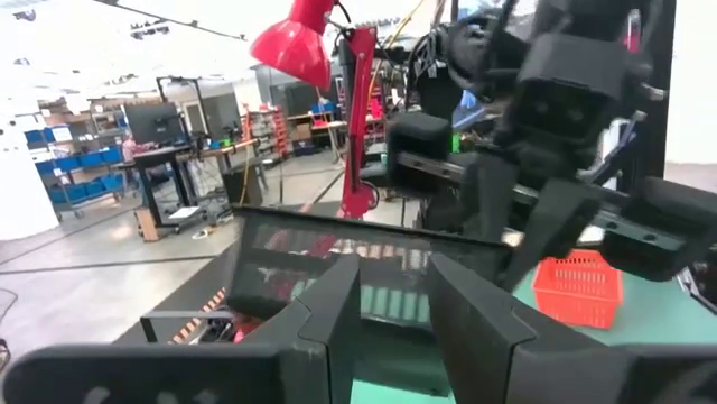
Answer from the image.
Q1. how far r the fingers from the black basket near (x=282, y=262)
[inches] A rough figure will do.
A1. approx. 3 in

